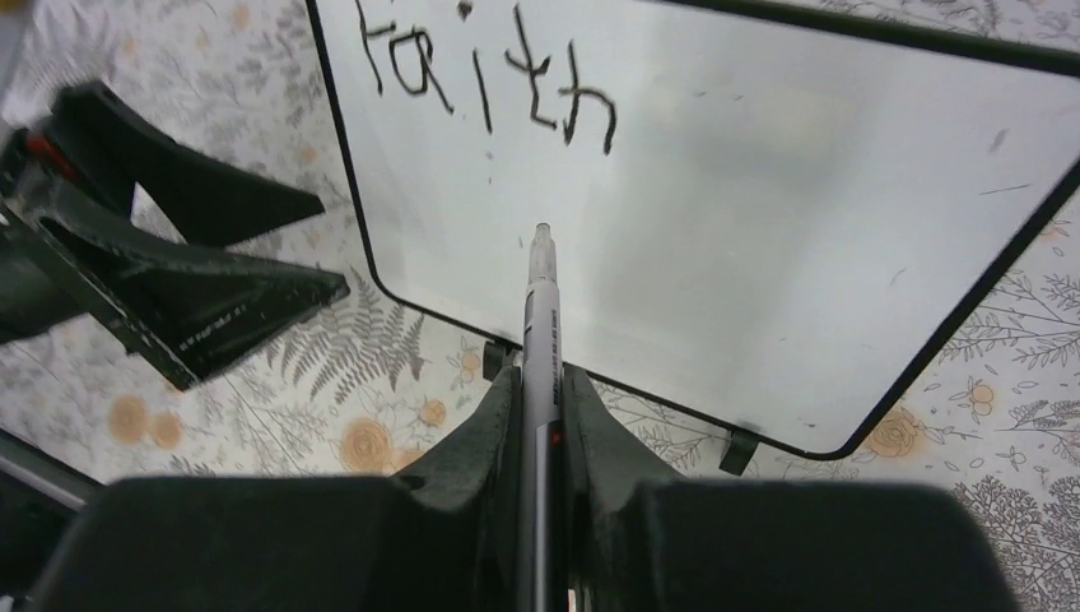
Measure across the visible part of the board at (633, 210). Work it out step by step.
Actual span ≈ 29.2 cm
Edge pixels: (347, 158), (982, 274)
Apparent span = √((982 − 347)² + (274 − 158)²) = 646 px
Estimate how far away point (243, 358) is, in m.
0.266
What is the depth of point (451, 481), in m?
0.074
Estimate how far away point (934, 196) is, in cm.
18.8
